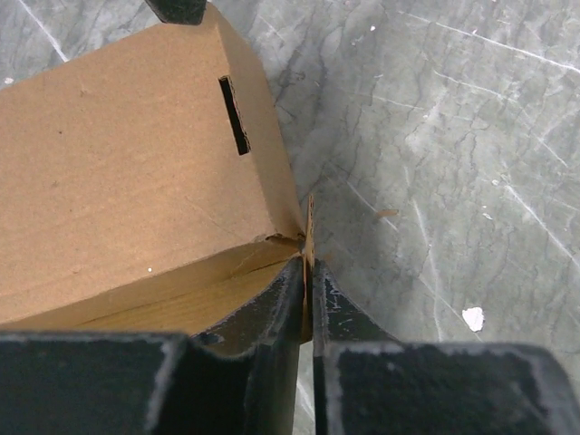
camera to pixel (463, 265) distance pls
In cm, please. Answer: Pixel (463, 265) sits about 16 cm away.
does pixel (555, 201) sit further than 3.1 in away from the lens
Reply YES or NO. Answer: YES
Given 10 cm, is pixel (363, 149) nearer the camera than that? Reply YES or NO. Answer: NO
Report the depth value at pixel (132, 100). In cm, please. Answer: Maybe 15 cm.
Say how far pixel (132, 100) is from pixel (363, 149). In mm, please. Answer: Looks like 97 mm.
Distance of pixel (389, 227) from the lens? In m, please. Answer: 0.17 m, roughly.
